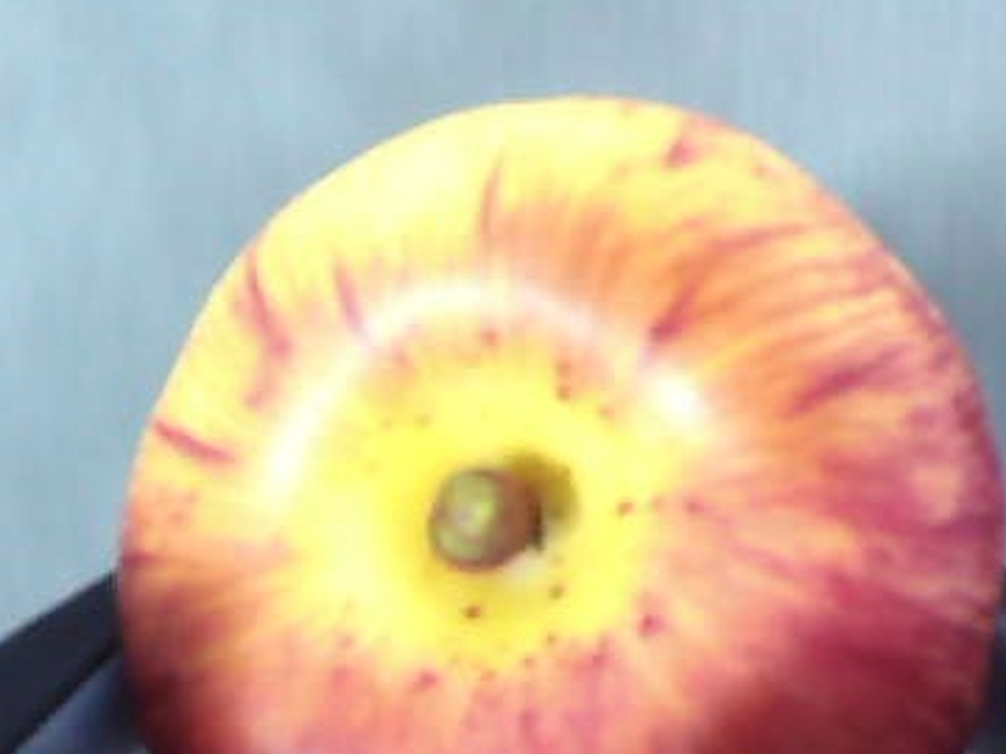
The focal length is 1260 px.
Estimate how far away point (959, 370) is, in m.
0.10
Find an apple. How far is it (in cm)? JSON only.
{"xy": [565, 512], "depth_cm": 9.2}
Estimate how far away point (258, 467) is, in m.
0.10
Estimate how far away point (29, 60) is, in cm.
26.1
